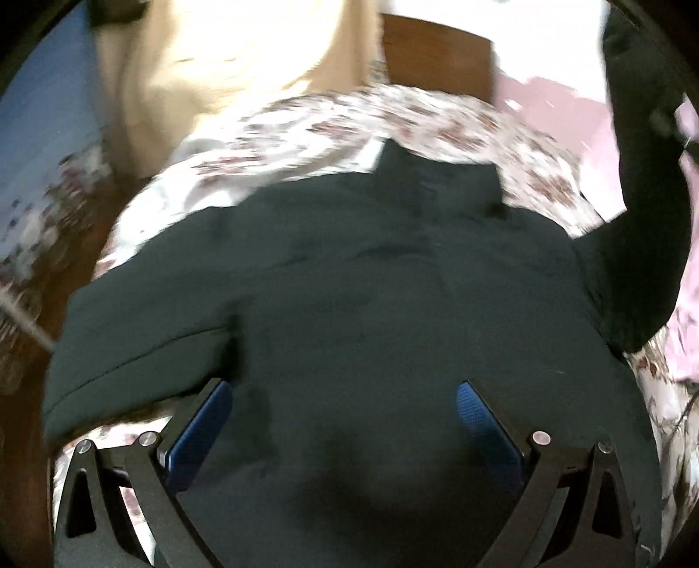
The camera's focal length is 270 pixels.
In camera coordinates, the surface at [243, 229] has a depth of 26.6 cm.
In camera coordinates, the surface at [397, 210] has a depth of 31.8 cm.
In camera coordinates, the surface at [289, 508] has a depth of 13.5 cm.
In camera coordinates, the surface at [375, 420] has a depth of 18.2 cm.
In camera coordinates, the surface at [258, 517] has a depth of 12.4 cm.
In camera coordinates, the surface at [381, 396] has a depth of 19.2 cm.
